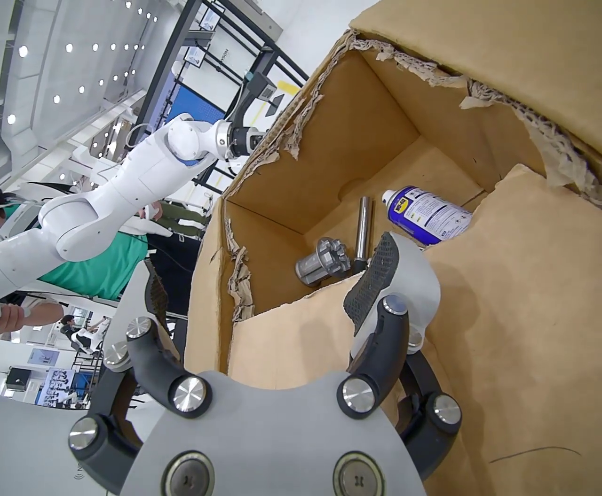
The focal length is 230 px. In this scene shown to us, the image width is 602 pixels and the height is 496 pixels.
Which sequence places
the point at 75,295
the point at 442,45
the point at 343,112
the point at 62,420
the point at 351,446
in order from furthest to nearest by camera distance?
the point at 75,295, the point at 62,420, the point at 343,112, the point at 442,45, the point at 351,446

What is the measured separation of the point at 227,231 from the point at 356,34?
0.232 m

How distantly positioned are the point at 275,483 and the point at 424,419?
0.048 meters

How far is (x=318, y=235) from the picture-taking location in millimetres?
383

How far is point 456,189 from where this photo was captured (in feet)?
0.774

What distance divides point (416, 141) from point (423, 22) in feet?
0.638

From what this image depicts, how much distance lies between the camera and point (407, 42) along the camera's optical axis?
12.0 cm

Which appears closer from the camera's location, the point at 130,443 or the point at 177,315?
the point at 130,443

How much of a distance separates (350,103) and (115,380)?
0.963ft

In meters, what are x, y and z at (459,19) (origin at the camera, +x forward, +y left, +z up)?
(0.099, -0.085, 0.111)

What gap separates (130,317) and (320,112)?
0.846 ft

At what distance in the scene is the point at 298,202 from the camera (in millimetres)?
347

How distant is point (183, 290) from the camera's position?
0.919m

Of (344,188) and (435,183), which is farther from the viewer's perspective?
(344,188)

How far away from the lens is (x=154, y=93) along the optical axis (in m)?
1.063

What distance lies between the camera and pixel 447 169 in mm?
249

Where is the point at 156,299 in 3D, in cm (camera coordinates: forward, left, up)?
(9.7, 5.8, -2.5)

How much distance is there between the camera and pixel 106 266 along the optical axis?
72.9 cm

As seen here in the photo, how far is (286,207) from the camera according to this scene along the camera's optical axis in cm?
35.1

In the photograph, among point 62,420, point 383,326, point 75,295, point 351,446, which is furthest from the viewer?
point 75,295

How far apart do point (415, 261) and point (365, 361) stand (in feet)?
0.137

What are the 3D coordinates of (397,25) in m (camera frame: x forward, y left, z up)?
(0.133, -0.069, 0.138)

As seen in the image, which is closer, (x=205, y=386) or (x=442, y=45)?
(x=205, y=386)
